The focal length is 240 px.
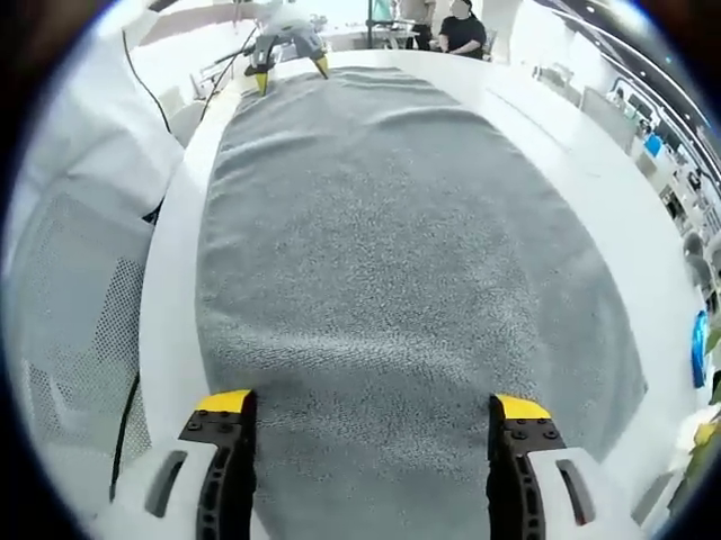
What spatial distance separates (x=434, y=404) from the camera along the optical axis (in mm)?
136

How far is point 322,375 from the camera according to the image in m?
0.143

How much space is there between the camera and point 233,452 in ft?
0.240

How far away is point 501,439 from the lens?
9.1cm

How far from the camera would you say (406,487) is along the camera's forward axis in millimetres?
112

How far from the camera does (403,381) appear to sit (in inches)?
5.55

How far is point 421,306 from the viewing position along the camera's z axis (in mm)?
168

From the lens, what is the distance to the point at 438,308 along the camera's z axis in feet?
0.546
